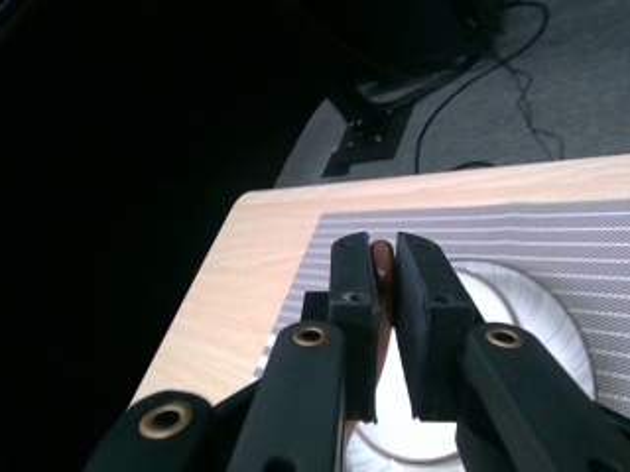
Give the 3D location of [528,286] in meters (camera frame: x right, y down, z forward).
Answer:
(0.141, 0.033, 0.274)

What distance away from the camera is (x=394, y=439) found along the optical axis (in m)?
0.238

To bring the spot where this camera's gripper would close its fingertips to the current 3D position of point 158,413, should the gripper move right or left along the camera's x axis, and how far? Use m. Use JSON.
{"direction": "left", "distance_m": 0.036}

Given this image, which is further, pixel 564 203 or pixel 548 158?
pixel 548 158

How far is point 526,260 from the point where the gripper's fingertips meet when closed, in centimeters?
25.1

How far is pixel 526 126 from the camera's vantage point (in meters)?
1.220

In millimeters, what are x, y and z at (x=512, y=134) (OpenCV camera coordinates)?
(587, -301, 1236)

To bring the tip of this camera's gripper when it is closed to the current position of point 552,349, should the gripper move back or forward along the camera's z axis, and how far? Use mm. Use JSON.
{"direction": "forward", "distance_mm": 151}

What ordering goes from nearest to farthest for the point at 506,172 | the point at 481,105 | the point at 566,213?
the point at 566,213 < the point at 506,172 < the point at 481,105

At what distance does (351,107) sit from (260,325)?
120.9 centimetres

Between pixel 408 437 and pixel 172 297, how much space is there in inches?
39.99

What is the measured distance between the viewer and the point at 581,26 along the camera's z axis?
50.66 inches

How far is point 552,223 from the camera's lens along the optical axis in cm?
31.8

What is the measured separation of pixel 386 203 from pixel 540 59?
121.1 cm

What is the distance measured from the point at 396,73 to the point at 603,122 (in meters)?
0.786

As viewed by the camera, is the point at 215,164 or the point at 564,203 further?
the point at 215,164

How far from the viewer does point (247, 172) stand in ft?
4.488

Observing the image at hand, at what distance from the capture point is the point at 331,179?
5.243 feet

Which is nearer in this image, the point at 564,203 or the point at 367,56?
the point at 564,203

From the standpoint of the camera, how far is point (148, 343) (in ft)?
3.587

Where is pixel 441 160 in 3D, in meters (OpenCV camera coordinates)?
(0.411, -0.246, 1.364)

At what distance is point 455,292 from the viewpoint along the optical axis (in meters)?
0.079

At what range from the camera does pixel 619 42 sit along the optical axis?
117.3 centimetres

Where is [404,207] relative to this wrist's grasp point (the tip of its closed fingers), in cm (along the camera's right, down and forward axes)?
(7.5, -3.7, 31.5)

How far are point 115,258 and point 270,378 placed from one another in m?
1.078

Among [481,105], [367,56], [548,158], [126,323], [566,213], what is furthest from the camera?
[367,56]

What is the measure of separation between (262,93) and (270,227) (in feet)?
3.195
